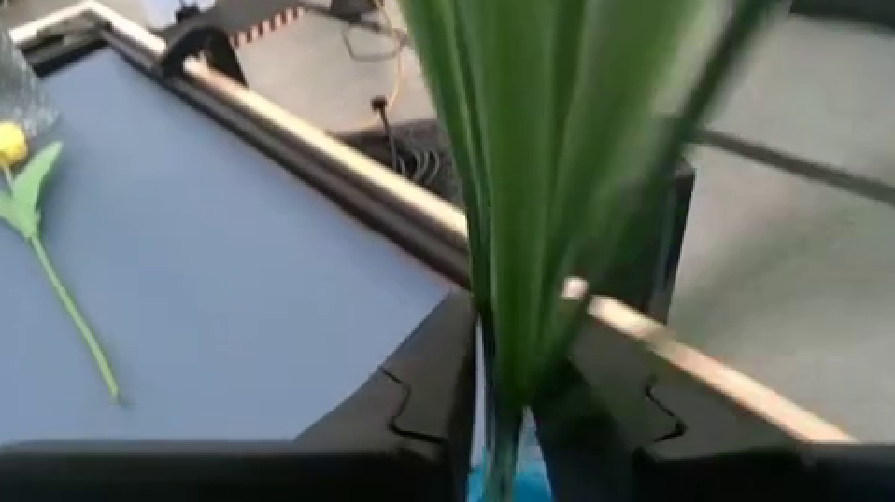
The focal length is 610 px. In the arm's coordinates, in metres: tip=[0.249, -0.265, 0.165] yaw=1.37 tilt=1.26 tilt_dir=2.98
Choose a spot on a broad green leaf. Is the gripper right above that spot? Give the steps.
Broad green leaf: pixel (28, 183)
Spot straight below the gripper: (502, 320)
Gap right in the picture ≈ -0.327 m
Gap up in the picture ≈ 0.276 m
Picture right, in the arm's axes = (cos(yaw), sin(yaw)) = (cos(1.37), sin(1.37)) = (0.199, 0.980)
Picture up, in the arm's axes = (-sin(yaw), cos(yaw)) = (-0.980, 0.199)
Move = gap right × picture right + gap up × picture up = -0.327 × (0.199, 0.980) + 0.276 × (-0.980, 0.199) = (-0.336, -0.266) m
Target = tip + move = (0.249, -0.265) + (-0.336, -0.266) = (-0.087, -0.531) m
Length of the move = √((-0.336)² + (-0.266)²) = 0.429 m
Lined up (within 0.02 m)? 0.429 ≥ 0.02, so no
